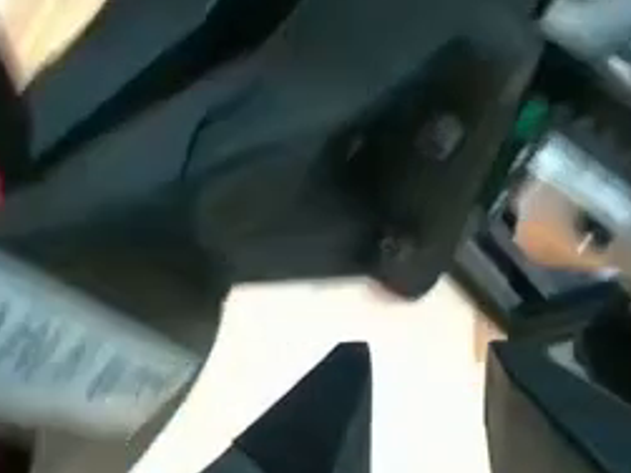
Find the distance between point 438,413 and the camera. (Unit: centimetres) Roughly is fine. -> 50 centimetres
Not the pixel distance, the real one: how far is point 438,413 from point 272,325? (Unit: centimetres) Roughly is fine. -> 16 centimetres
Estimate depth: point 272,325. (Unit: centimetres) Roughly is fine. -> 40 centimetres
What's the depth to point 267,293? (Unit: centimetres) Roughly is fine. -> 40 centimetres
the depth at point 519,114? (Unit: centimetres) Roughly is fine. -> 12 centimetres
